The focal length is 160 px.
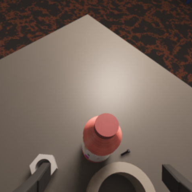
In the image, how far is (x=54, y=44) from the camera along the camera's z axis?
429mm

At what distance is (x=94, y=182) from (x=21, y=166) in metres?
0.135

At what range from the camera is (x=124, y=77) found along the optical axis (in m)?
0.395

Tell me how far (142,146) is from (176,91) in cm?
17.7

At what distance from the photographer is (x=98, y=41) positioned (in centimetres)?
45.2

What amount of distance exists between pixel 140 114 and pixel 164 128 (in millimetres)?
60

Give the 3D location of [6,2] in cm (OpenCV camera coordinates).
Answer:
(-107.2, -112.1, 188.8)

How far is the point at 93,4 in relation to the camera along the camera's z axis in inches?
80.70

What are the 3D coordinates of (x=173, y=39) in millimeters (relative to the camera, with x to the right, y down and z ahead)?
(934, -682, 1852)

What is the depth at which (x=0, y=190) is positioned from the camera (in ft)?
0.843

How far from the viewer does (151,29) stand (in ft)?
6.257

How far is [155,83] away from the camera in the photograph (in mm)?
395

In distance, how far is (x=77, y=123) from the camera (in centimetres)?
32.5

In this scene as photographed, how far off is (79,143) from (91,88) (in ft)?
0.427

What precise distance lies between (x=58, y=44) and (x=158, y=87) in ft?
0.959

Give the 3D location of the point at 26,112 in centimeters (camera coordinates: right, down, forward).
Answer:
(-14.4, 3.4, 32.6)

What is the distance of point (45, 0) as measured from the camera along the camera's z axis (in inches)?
78.05
